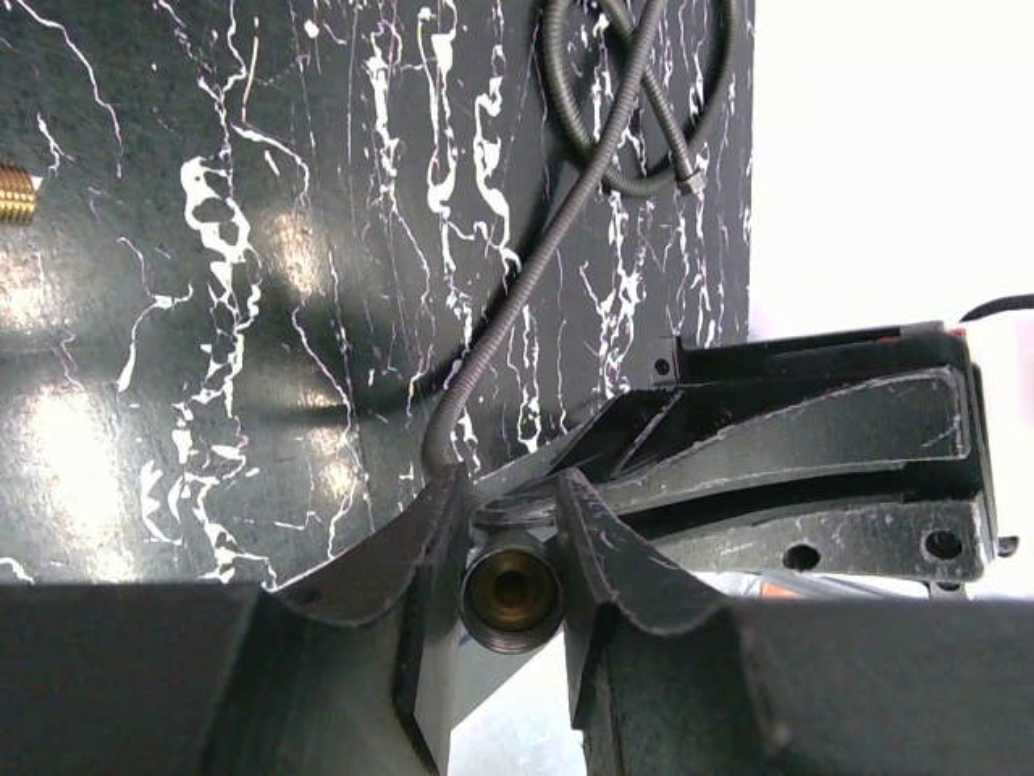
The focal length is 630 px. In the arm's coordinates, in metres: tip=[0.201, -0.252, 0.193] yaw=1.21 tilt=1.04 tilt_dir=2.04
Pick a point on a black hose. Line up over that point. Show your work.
Black hose: pixel (550, 249)
Spot straight below the gripper: (188, 384)
Offset right in the image ≈ 0.231 m
Offset up in the image ≈ 0.066 m
Image right, in the arm's axes = (cos(yaw), sin(yaw)) = (cos(1.21), sin(1.21)) = (0.353, 0.936)
Image up, in the arm's axes = (-sin(yaw), cos(yaw)) = (-0.936, 0.353)
Move = offset right × image right + offset up × image up = 0.231 × (0.353, 0.936) + 0.066 × (-0.936, 0.353) = (0.020, 0.240) m
New position = tip + move = (0.201, -0.252) + (0.020, 0.240) = (0.221, -0.012) m
Length of the move = √(0.020² + 0.240²) = 0.241 m
Lined up already (within 0.02 m)? 0.241 ≥ 0.02, so no
